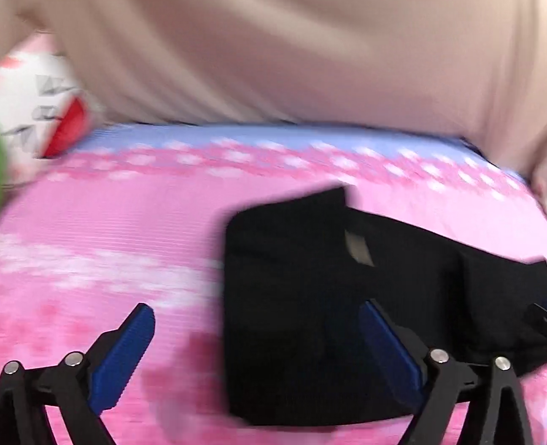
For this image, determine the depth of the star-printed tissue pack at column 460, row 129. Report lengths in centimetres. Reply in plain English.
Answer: I can't answer that: there isn't a star-printed tissue pack in the photo.
Point to the folded black fabric pants, then give the depth in centimetres.
Answer: column 320, row 291, 24.1 cm
